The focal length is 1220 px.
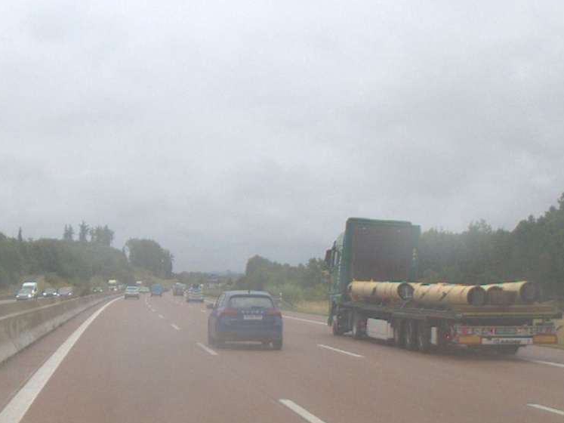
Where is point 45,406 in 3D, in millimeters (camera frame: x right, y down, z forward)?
(-3051, 2399, 15501)

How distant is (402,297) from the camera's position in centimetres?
3467

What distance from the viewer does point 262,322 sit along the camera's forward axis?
2980 cm

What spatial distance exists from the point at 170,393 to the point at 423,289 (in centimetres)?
1669

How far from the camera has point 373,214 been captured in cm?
4208

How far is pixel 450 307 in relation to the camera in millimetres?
32768

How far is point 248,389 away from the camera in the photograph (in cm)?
1883

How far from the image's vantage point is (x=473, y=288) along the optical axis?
95.6 feet

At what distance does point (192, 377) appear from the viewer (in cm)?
2110

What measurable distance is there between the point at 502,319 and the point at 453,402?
1079 centimetres

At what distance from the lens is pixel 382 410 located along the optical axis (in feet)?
53.2

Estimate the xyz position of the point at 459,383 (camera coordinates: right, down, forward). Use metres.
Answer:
(2.96, 2.76, 20.84)

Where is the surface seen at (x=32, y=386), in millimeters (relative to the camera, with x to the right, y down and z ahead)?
(-3790, 2542, 18245)

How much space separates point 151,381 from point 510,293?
36.9 feet

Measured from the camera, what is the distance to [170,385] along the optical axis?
62.4 feet

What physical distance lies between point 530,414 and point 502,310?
11923 mm
